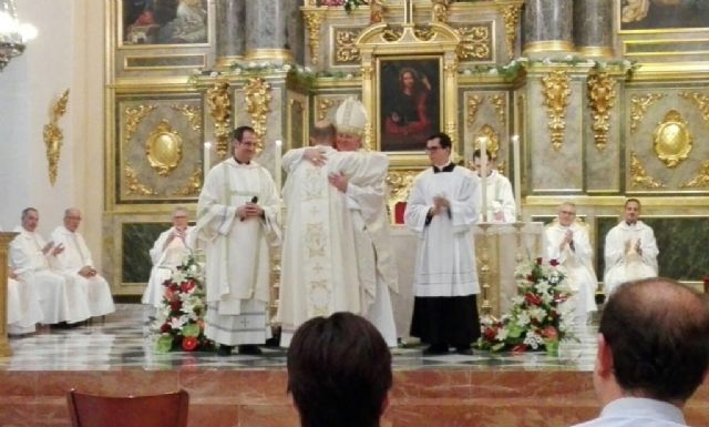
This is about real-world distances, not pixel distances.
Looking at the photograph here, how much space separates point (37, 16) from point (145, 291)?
373 cm

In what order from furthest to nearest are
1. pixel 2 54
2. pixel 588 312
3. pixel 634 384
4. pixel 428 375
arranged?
pixel 588 312
pixel 2 54
pixel 428 375
pixel 634 384

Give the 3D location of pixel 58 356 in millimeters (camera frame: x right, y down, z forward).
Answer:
(-2496, 1203, 10281)

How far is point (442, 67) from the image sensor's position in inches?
615

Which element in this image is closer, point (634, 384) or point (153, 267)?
point (634, 384)

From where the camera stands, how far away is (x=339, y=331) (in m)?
2.70

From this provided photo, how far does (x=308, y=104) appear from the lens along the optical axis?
16.3 metres

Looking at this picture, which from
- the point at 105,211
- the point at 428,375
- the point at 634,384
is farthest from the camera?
the point at 105,211

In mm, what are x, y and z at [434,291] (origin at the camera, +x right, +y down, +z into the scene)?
(661, 639, 10055)

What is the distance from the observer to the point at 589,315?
14.1m

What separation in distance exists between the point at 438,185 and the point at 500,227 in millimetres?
1077

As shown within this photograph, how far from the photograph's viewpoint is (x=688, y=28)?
1557cm

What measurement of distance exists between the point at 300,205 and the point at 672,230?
23.3 feet

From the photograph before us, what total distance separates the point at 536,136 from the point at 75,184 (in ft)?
20.2

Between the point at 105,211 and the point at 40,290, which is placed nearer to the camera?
the point at 40,290

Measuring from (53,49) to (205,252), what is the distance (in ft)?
21.6

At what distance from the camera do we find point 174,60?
16734 millimetres

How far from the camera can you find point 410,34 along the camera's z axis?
15.6 metres

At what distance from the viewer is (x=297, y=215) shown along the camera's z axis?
9.82 meters

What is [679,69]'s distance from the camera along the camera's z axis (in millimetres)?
15570

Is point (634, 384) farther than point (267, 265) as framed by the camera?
No

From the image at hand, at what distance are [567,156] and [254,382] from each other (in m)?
7.38

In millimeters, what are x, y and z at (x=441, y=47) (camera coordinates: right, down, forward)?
(1109, -2118, 15562)
